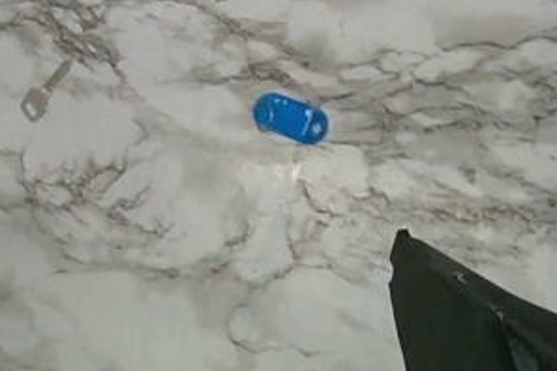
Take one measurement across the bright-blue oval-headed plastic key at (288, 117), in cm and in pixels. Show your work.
Physical size ~ 4.5 cm
Edges: (256, 107), (327, 130)
Apparent size = sqrt((327 - 256)**2 + (130 - 107)**2) = 75 px
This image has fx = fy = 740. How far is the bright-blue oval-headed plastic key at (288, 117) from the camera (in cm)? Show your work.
Distance = focal length * physical size / apparent size = 740 * 4.5 / 75 = 44.4 cm
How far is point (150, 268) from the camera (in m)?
0.466
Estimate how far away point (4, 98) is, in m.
0.564
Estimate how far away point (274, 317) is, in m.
0.419
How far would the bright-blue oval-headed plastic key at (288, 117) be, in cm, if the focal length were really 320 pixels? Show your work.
Distance = focal length * physical size / apparent size = 320 * 4.5 / 75 = 19.2 cm
